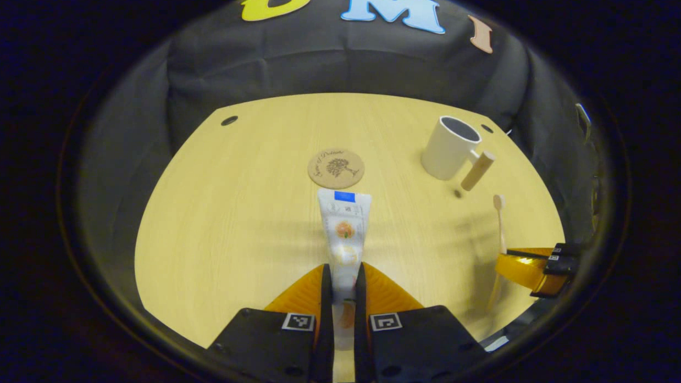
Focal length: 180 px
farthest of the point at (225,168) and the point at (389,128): The point at (389,128)
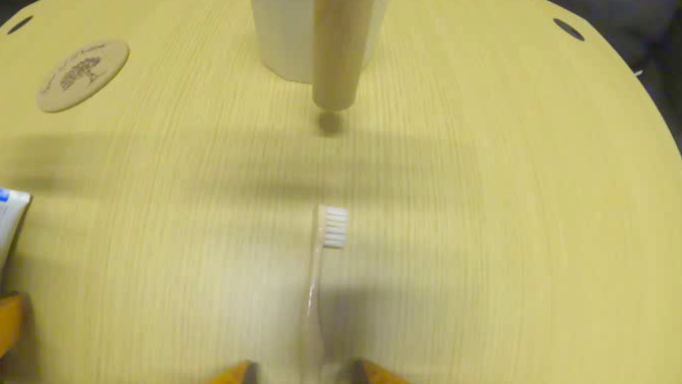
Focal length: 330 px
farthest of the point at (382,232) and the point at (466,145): The point at (466,145)
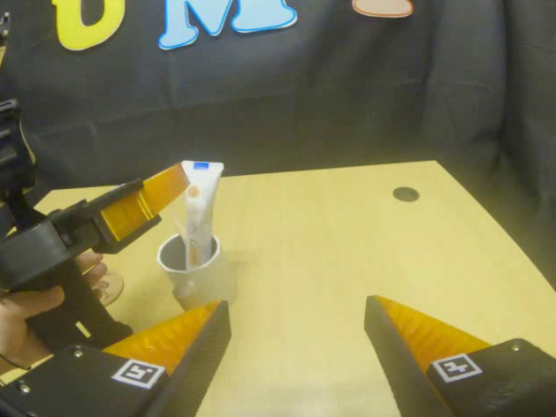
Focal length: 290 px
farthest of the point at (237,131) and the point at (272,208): The point at (237,131)
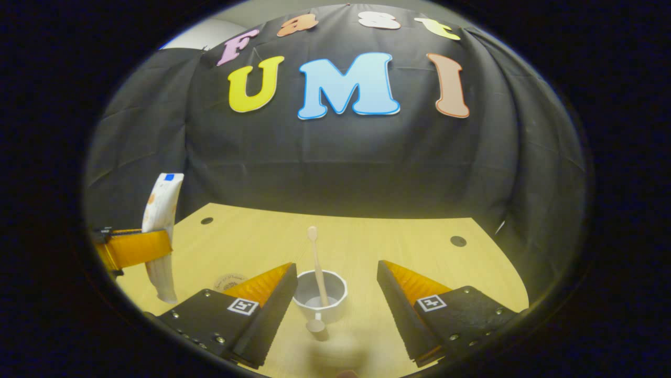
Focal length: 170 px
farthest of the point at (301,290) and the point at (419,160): The point at (419,160)
